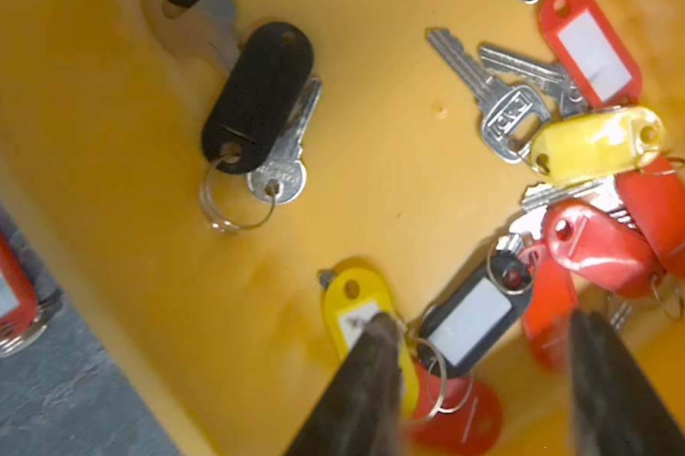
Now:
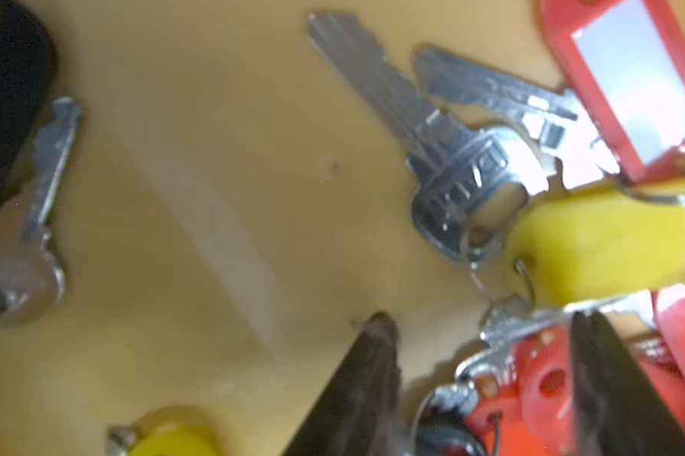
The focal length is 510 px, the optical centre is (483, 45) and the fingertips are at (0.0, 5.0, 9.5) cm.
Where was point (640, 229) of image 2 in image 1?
[604, 136]
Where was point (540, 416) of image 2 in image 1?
[558, 252]
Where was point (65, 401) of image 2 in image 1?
[298, 254]
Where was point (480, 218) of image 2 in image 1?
[516, 134]
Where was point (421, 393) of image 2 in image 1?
[489, 244]
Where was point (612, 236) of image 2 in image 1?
[589, 141]
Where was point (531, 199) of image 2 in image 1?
[542, 123]
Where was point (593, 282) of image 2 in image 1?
[582, 169]
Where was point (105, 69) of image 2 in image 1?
[333, 61]
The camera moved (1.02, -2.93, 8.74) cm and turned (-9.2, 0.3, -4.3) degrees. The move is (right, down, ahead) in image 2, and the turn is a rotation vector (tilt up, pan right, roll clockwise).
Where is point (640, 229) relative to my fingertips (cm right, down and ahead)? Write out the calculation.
In image 1: (604, 136)
Lens distortion: small
Corrected for the turn = (604, 136) rotated by (9.2, -0.3, 4.3) degrees = (595, 62)
Parallax in y = 62 − 229 = -167 px
Pixels from centre = 62 − 45 = 17 px
Depth = (focal length × move down − pixels from centre × move ahead) ÷ parallax = (510 × (-2.93) − 17 × 8.74) ÷ (-167) = (-1494.3 − 148.58) ÷ (-167) = -1642.88 ÷ (-167) = 9.8 cm
Right of the camera ≈ 3.0 cm
Down from the camera ≈ 3.3 cm
From the fingertips = (right, down, depth) − fingertips = (3.0, 3.3, 9.8) − (0.0, 5.0, 9.5) = (3.0, -1.7, 0.3) cm
Between the fingers? maybe
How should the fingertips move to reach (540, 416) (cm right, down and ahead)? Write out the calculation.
In image 1: (558, 252)
Lens distortion: small
Corrected for the turn = (558, 252) rotated by (9.2, -0.3, 4.3) degrees = (540, 166)
Parallax in y = 166 − 416 = -250 px
Pixels from centre = 166 − 45 = 121 px
Depth = (focal length × move down − pixels from centre × move ahead) ÷ parallax = (510 × (-2.93) − 121 × 8.74) ÷ (-250) = (-1494.3 − 1057.54) ÷ (-250) = -2551.84 ÷ (-250) = 10.2 cm
Right of the camera ≈ 1.1 cm
Down from the camera ≈ 7.0 cm
From the fingertips = (right, down, depth) − fingertips = (1.1, 7.0, 10.2) − (0.0, 5.0, 9.5) = (1.1, 2.0, 0.7) cm
Between the fingers? no
